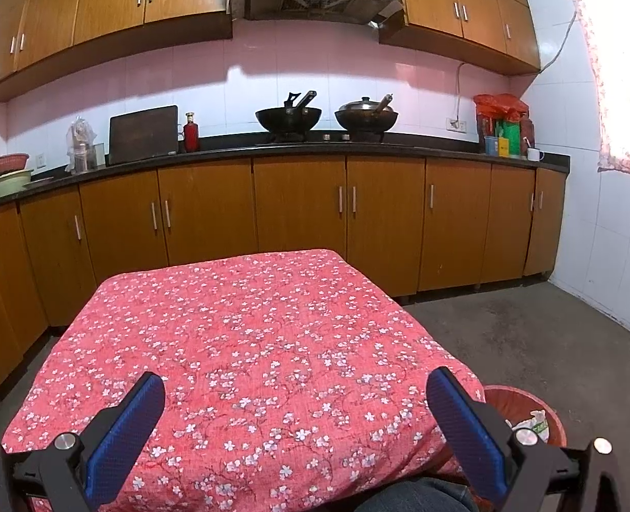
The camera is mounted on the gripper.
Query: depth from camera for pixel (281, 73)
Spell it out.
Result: One hundred sixty-one centimetres.
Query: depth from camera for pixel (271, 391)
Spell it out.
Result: Thirty-one centimetres.
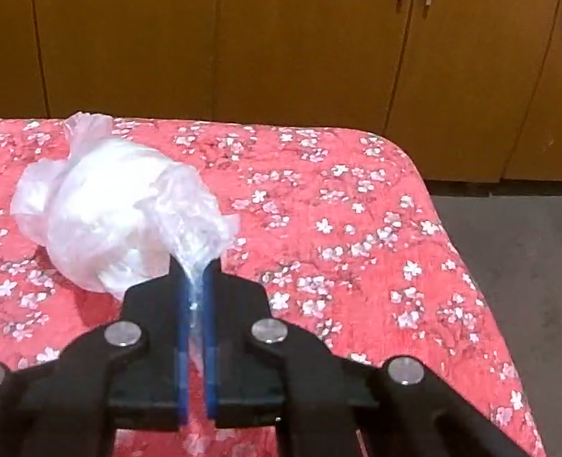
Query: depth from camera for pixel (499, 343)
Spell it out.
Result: Twenty-one centimetres.
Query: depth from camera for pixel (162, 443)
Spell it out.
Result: Fifteen centimetres.
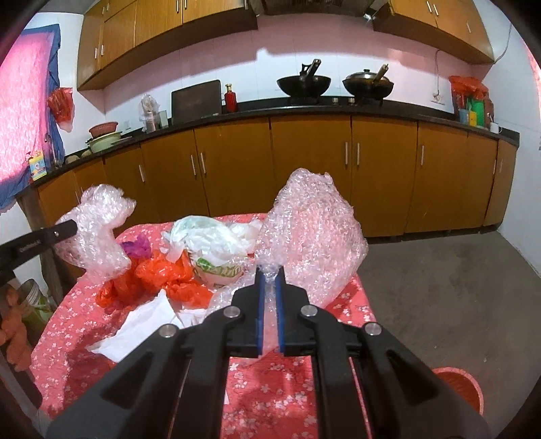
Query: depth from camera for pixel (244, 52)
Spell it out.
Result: One hundred fourteen centimetres.
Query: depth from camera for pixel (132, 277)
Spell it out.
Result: Twenty-six centimetres.
